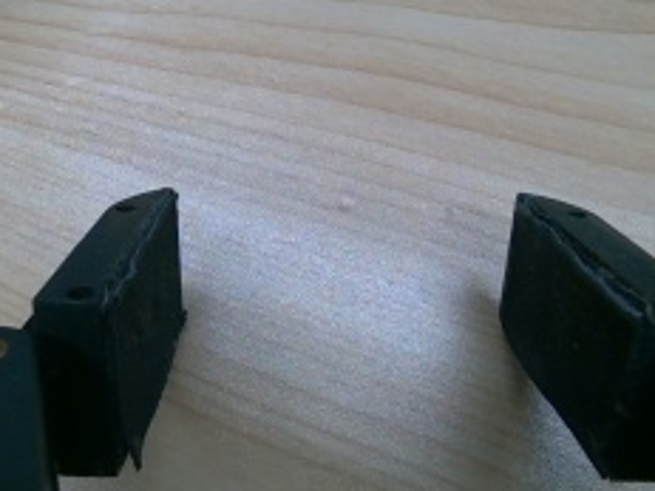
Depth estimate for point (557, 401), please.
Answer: about 8.1 centimeters
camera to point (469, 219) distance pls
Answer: about 11.8 centimeters
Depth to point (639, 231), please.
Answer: about 11.9 centimeters
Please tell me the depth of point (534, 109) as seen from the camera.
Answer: about 13.1 centimeters
